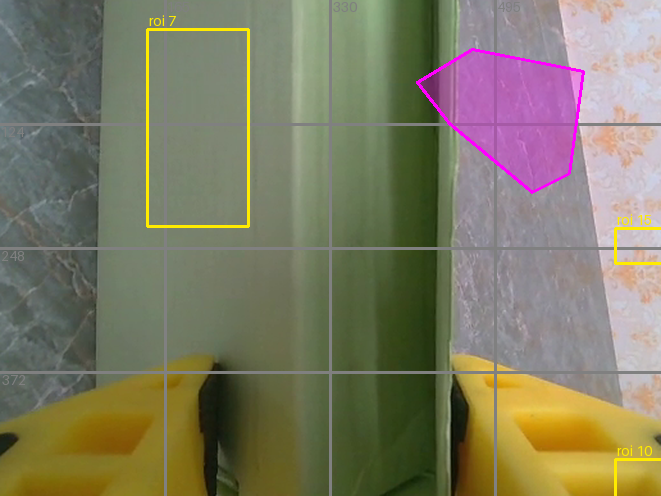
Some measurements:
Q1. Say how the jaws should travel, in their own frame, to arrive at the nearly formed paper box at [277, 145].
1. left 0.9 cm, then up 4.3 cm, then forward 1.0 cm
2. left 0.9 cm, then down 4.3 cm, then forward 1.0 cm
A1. 1

